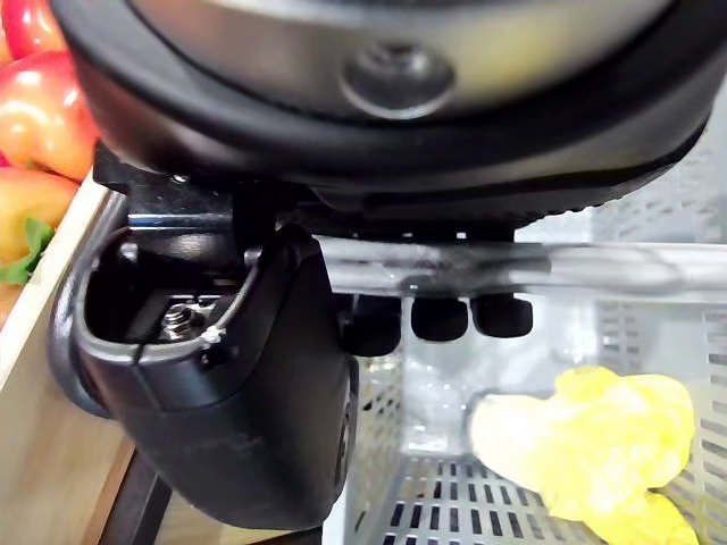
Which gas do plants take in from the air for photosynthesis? Plants take in carbon dioxide for photosynthesis.
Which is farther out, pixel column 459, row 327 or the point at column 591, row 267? Pixel column 459, row 327.
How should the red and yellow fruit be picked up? Grip one piece gently around its sides and lift it slowly so it doesn't get bruised or dropped.
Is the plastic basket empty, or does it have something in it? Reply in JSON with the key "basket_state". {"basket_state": "has something in it"}
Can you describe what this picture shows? A black gripper is seen up close above a grey slotted plastic basket holding a bright yellow item, with shiny red and yellow fruit in a wooden crate on the left.
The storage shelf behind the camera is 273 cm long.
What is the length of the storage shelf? The storage shelf is 273 cm long.
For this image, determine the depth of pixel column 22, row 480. 0.131 metres.
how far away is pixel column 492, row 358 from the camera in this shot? 0.338 metres.
